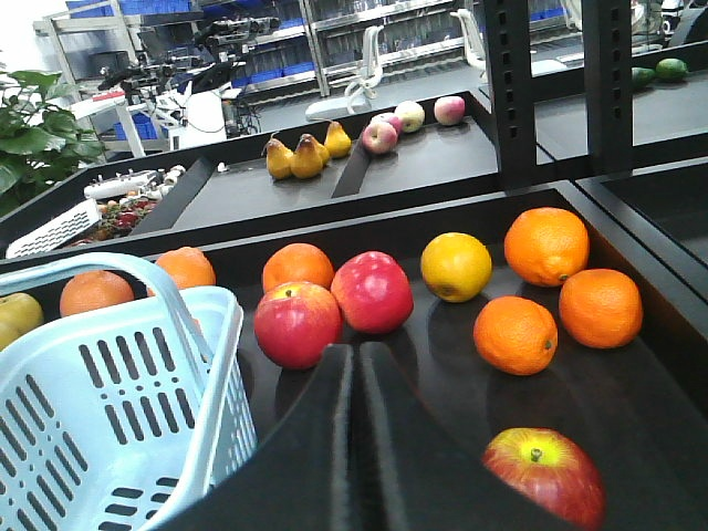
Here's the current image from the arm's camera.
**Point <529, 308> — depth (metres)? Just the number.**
0.51

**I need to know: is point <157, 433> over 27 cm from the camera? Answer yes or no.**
yes

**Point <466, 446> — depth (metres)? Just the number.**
0.46

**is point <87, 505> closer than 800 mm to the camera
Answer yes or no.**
yes

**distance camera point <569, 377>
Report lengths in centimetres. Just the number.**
51

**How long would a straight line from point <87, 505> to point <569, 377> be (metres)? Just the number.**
0.43

